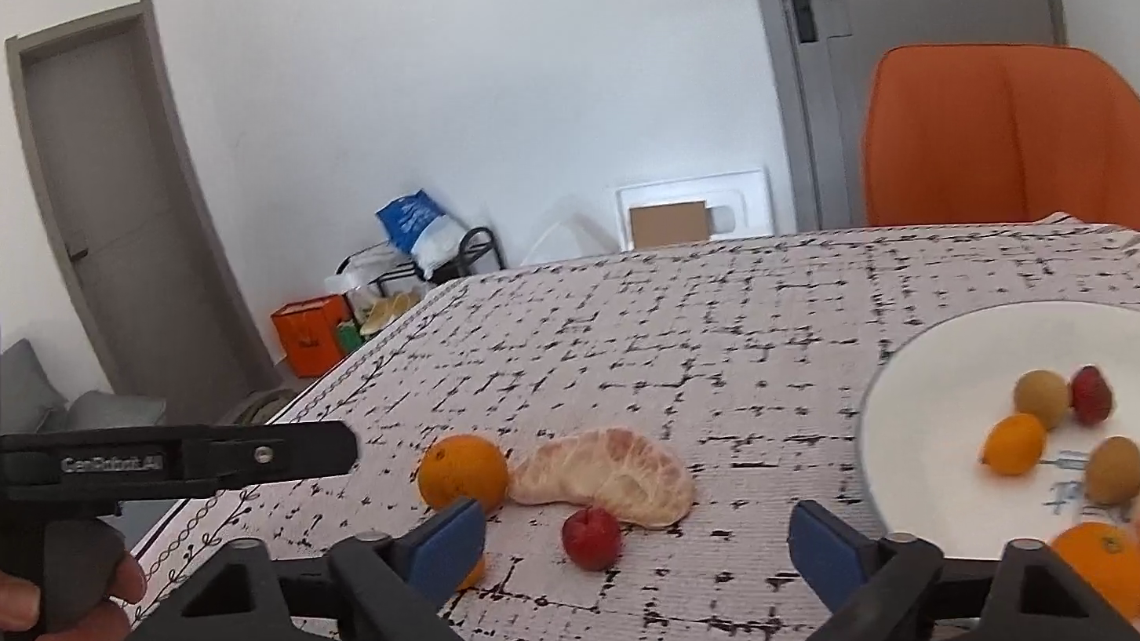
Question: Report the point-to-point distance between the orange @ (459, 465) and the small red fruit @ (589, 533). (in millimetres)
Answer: 73 millimetres

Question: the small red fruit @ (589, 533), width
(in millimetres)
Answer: 23 millimetres

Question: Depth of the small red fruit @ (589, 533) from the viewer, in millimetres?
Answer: 215 millimetres

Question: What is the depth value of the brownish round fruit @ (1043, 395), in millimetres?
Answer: 202 millimetres

